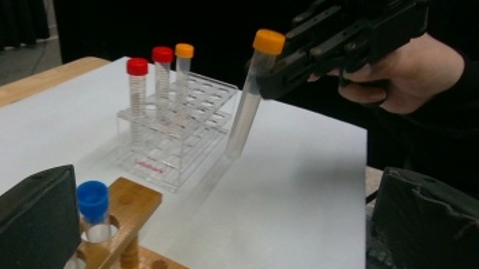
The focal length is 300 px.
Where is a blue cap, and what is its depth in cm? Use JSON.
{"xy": [92, 189], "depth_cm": 15.1}
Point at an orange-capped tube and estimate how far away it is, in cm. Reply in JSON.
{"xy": [270, 39], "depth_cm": 21.2}
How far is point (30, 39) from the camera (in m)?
2.277
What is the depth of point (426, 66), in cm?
24.2
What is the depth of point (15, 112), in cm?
42.3
